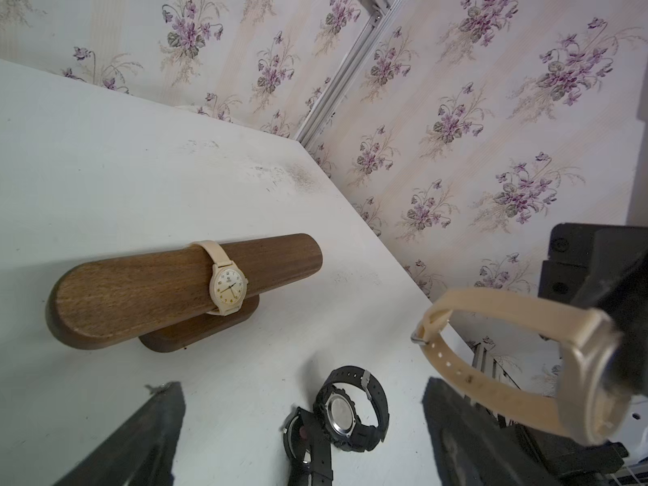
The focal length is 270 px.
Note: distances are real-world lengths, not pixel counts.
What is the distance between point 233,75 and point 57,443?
633 mm

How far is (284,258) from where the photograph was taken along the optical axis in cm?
28.7

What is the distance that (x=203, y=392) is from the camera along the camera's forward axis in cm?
23.6

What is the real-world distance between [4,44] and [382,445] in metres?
0.669

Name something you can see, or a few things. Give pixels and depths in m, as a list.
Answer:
- stand (133, 290): 0.168 m
- mounted watch (228, 286): 0.214 m

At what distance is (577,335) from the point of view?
3.22 inches

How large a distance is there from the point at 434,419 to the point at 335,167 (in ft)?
2.695

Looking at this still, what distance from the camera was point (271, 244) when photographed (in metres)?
0.282

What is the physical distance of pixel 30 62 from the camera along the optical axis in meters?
0.351

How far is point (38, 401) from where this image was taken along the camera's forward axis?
0.168 metres

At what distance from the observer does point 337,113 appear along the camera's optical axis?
84.2cm

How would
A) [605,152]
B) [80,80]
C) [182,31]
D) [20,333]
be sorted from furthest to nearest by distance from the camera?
[605,152], [182,31], [80,80], [20,333]

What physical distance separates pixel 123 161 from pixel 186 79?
0.277 m

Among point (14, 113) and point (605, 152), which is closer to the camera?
point (14, 113)

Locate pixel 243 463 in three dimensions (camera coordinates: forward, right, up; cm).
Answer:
(22.2, -6.7, -17.0)

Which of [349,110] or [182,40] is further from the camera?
[349,110]

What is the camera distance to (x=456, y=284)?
725 millimetres

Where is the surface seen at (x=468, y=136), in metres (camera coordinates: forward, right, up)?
(0.676, 0.344, 0.240)
